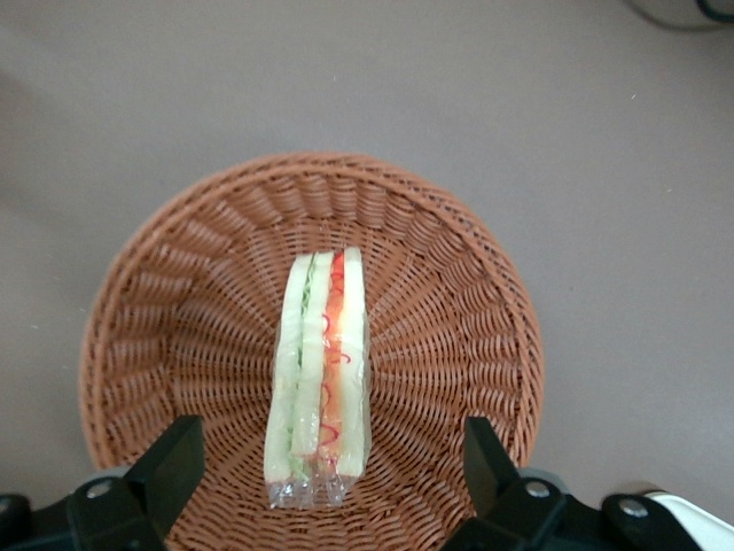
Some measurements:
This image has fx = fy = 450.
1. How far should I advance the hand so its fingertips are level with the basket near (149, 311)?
The along-axis distance from the fingertips to the basket near (149, 311) works out to 14.0 cm.
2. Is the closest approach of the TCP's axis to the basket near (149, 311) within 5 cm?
No.
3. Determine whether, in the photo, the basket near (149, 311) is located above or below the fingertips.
In the photo, the basket near (149, 311) is above the fingertips.
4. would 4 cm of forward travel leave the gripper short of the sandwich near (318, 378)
Yes.
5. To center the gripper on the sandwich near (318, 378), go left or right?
Horizontally, the sandwich near (318, 378) is offset from the gripper to the left.
